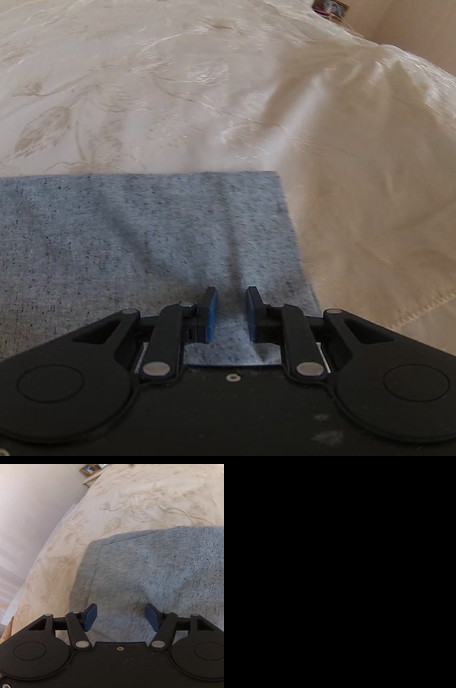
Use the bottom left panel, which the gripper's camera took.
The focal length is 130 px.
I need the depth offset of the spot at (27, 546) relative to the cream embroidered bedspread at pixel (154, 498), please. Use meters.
0.717 m behind.
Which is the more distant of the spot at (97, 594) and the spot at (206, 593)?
The spot at (97, 594) is deeper.
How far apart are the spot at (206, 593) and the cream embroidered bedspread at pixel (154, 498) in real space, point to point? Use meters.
I get 0.221 m.
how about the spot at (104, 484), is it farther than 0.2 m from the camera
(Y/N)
Y
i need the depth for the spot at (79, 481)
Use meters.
About 1.211 m from the camera.
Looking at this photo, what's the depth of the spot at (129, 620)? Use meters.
The spot at (129, 620) sits about 0.154 m away.
